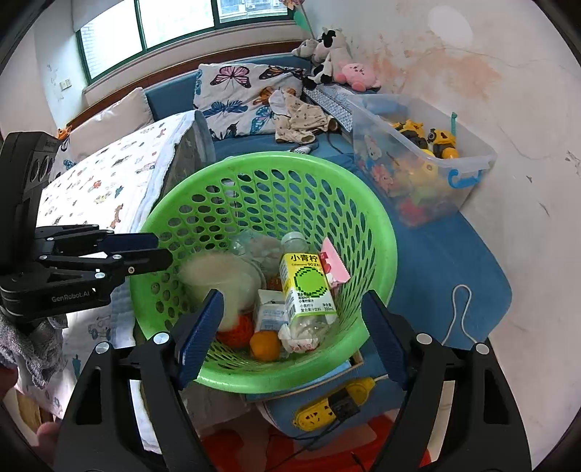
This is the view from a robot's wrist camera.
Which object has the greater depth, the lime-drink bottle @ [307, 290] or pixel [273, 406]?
Pixel [273, 406].
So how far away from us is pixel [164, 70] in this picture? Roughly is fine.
103 centimetres.
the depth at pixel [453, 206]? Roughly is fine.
54 centimetres.
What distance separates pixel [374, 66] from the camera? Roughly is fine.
78 centimetres.
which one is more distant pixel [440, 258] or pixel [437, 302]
Pixel [440, 258].
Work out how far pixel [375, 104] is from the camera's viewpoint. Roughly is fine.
65 centimetres.
